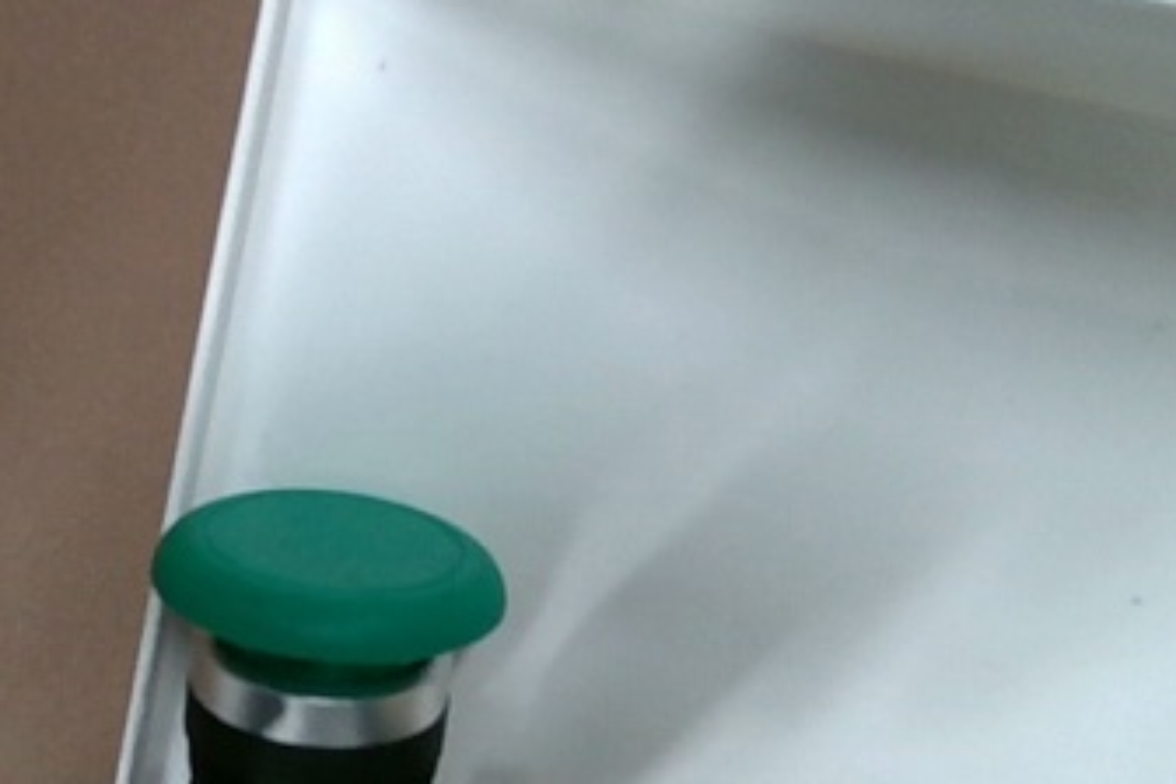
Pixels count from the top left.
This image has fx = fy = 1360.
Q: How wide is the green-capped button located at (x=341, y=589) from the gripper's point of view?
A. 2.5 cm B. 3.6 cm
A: B.
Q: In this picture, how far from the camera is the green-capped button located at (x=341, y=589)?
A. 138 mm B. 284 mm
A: A.
